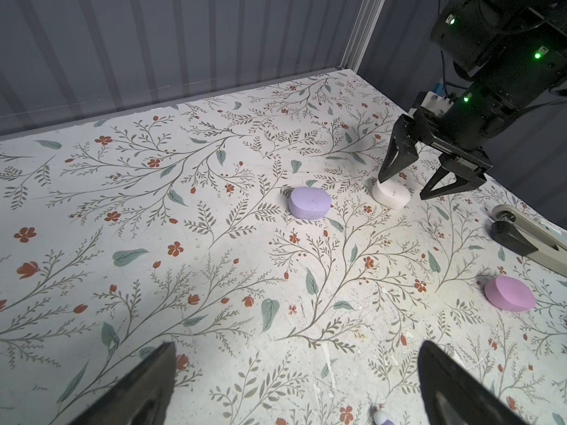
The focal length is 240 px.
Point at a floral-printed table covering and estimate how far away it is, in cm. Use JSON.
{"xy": [128, 238], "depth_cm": 27.4}
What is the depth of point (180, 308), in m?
0.25
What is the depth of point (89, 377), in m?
0.20
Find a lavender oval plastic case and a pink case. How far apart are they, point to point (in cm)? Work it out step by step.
Lavender oval plastic case: pixel (308, 200), depth ≈ 33.4 cm
Pink case: pixel (509, 294), depth ≈ 33.0 cm
Gap across the image ≈ 29.7 cm
Depth gap = 33.4 − 33.0 = 0.4 cm
Total distance = √(gap across the image² + depth gap²) = √(29.7² + 0.4²) = 29.7 cm
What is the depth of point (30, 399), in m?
0.19
